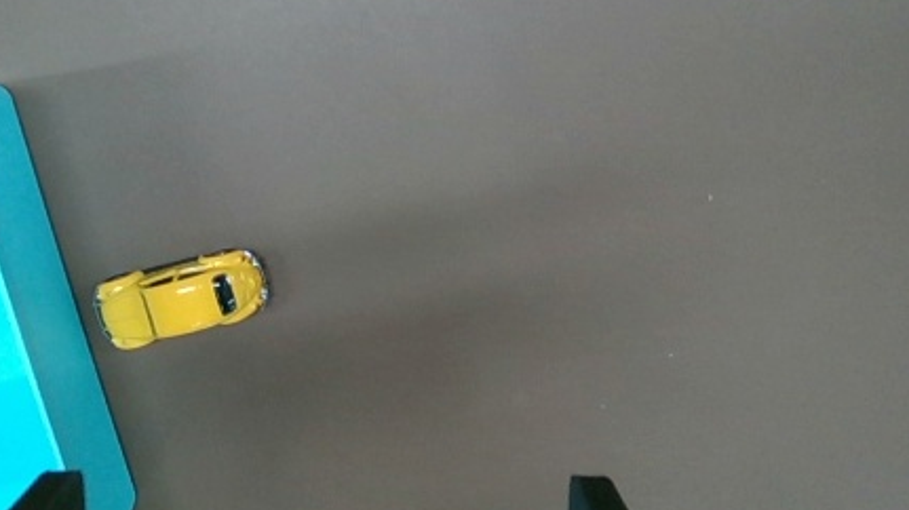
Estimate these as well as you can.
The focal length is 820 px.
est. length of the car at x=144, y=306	11 cm
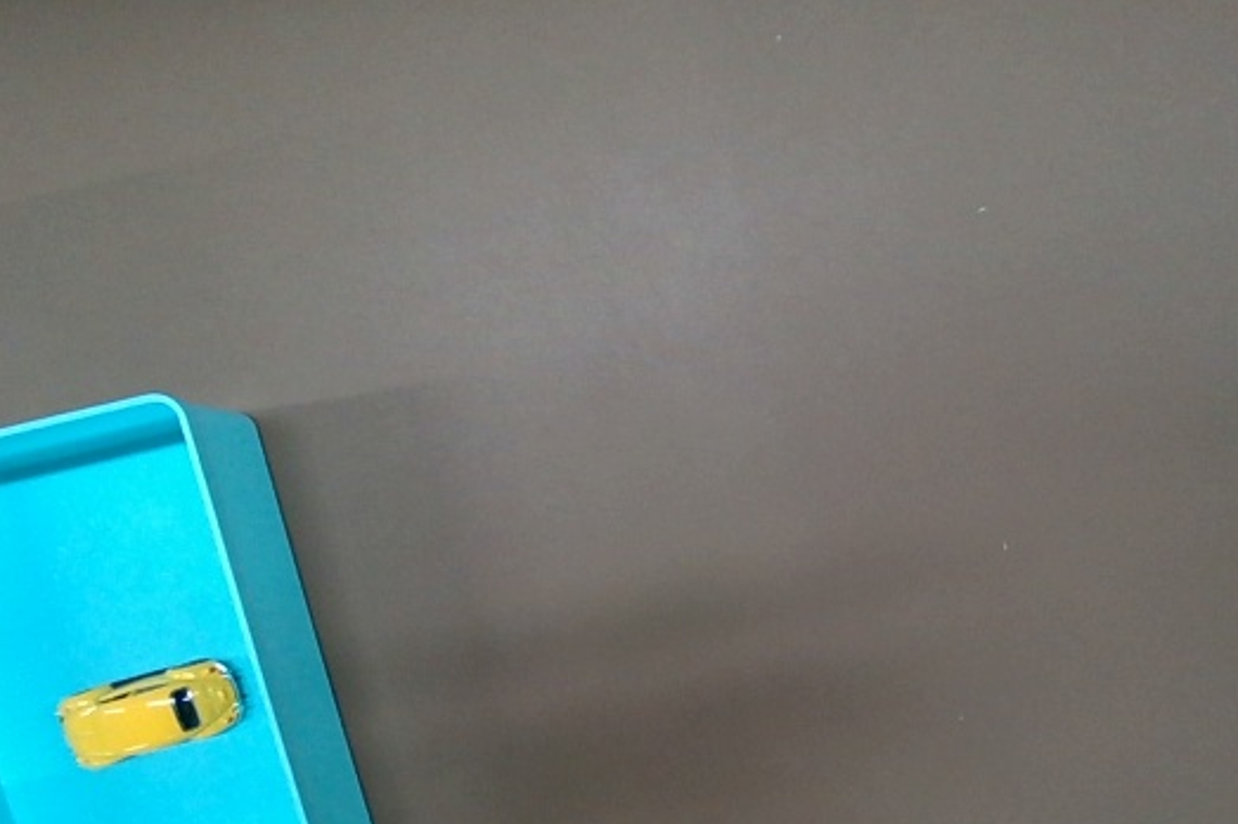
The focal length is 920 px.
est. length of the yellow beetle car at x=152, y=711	10 cm
